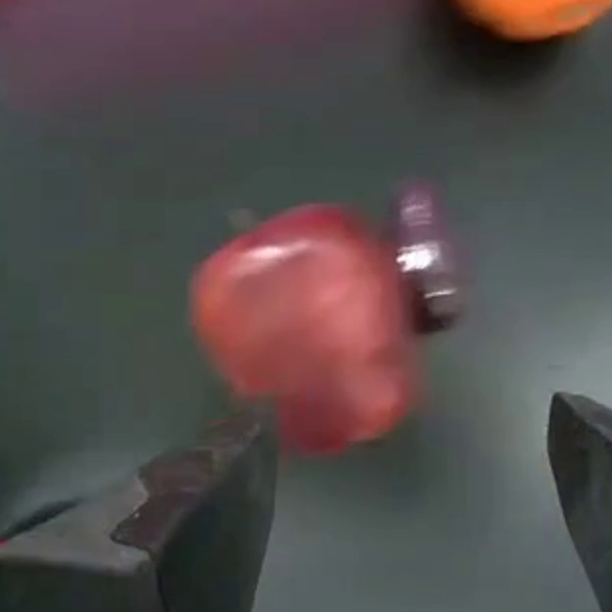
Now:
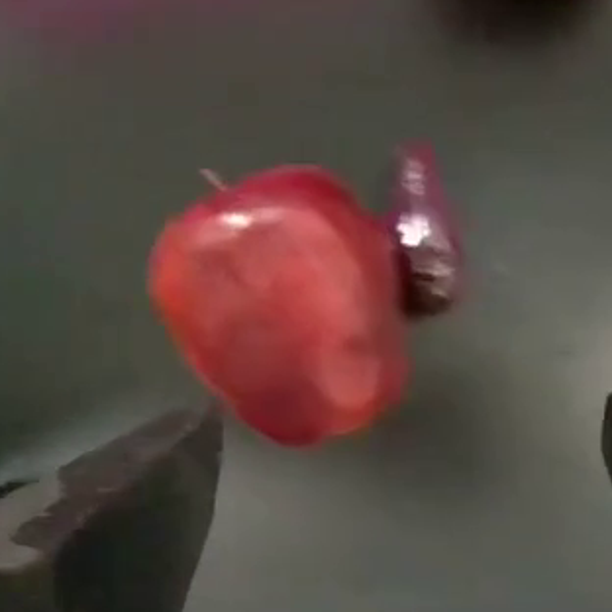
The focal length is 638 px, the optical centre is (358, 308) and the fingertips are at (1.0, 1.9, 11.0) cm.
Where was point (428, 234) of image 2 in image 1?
[436, 258]
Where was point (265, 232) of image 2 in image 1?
[295, 261]
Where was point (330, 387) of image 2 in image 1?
[354, 396]
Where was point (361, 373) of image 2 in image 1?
[381, 384]
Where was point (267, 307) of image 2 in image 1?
[299, 326]
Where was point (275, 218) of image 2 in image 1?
[303, 249]
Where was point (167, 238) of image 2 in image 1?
[209, 267]
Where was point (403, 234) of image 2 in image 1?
[405, 262]
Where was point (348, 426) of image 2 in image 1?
[367, 432]
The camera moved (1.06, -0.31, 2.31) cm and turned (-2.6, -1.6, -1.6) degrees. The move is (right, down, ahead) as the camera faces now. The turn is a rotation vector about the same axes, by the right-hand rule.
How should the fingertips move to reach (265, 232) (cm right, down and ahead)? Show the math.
Same point in image 1: (295, 261)
Lens distortion: small
With the camera's turn undone = (295, 261) rotated by (2.6, 1.6, 1.6) degrees = (314, 230)
Shift in x = 314 - 265 = 49 px
Pixels from centre = 314 - 358 = -44 px
Depth = (focal length * move right - pixels from centre * move ahead) / shift = (638 * 1.06 - (-44) * 2.31) / 49 = (676.28 - (-101.64)) / 49 = 777.92 / 49 = 15.9 cm
Right of the camera = (x - centre x) * depth / focal length = (265 - 358) * 15.9 / 638 = -2.3 cm
Down from the camera = (y - centre y) * depth / focal length = (232 - 308) * 15.9 / 638 = -1.9 cm
From the fingertips = (right, down, depth) - fingertips = (-2.3, -1.9, 15.9) - (1.0, 1.9, 11.0) = (-3.3, -3.8, 4.9) cm
Is that point where the fingertips would close? no
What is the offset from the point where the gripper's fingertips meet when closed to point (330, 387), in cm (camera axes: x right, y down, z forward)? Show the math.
Same point in image 1: (354, 396)
Lens distortion: small
With the camera's turn undone = (354, 396) rotated by (2.6, 1.6, 1.6) degrees = (370, 367)
Shift in x = 370 - 330 = 40 px
Pixels from centre = 370 - 358 = 12 px
Depth = (focal length * move right - pixels from centre * move ahead) / shift = (638 * 1.06 - 12 * 2.31) / 40 = (676.28 - 27.72) / 40 = 648.56 / 40 = 16.2 cm
Right of the camera = (x - centre x) * depth / focal length = (330 - 358) * 16.2 / 638 = -0.7 cm
Down from the camera = (y - centre y) * depth / focal length = (387 - 308) * 16.2 / 638 = 2.0 cm
From the fingertips = (right, down, depth) - fingertips = (-0.7, 2.0, 16.2) - (1.0, 1.9, 11.0) = (-1.7, 0.1, 5.2) cm
Is that point where the fingertips would close? no
